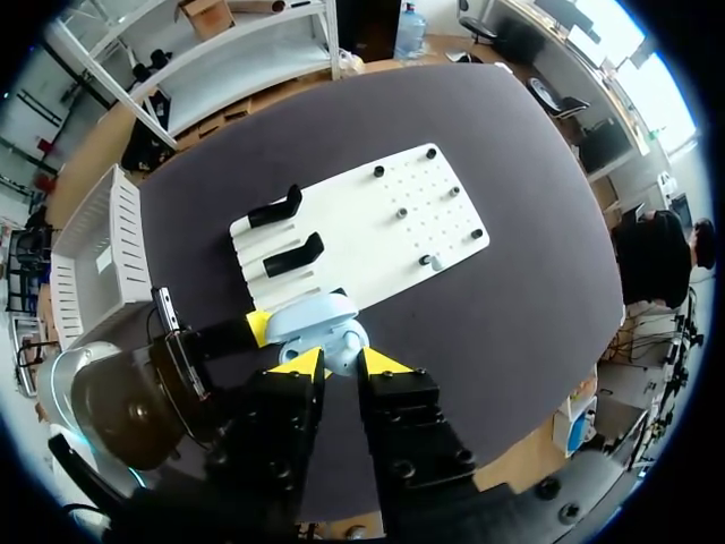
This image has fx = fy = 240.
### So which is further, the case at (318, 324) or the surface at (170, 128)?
surface at (170, 128)

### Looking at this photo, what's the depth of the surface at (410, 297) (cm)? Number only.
26.8

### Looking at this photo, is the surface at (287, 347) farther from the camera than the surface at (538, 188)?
no

